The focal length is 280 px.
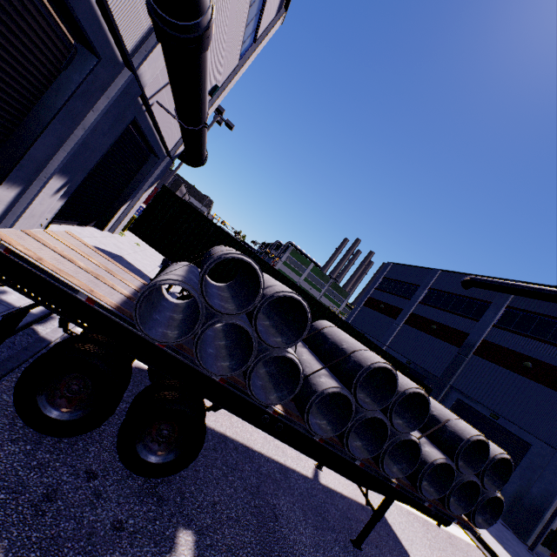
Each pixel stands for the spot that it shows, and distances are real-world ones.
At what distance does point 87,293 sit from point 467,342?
2663 centimetres

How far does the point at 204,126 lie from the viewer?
9797 millimetres

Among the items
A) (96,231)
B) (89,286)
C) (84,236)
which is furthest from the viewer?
(96,231)

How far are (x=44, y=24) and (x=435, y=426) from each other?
10292 millimetres

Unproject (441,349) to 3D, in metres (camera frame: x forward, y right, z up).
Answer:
(24.33, 14.25, -6.20)

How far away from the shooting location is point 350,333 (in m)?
10.7

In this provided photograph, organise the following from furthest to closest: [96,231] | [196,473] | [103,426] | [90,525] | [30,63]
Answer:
[96,231] > [30,63] > [196,473] > [103,426] > [90,525]

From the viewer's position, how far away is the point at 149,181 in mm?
14352

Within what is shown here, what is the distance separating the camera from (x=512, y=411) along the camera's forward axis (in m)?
17.9

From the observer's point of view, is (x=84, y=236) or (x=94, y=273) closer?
(x=94, y=273)

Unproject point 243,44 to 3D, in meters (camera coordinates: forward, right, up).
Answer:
(13.45, -1.70, 11.29)

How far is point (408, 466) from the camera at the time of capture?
5070 mm

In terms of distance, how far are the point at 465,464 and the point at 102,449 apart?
6554mm

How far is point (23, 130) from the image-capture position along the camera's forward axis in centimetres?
561

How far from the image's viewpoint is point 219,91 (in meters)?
14.6

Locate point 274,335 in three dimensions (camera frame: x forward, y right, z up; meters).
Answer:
(4.41, -0.06, -0.90)

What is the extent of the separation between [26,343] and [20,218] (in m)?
4.17

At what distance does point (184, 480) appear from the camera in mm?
4051

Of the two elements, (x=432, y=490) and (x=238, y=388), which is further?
(x=432, y=490)

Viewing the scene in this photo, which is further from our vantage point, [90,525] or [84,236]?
[84,236]

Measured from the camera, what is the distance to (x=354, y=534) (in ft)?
18.5

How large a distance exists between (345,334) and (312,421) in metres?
1.85

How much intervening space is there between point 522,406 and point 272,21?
26897 millimetres
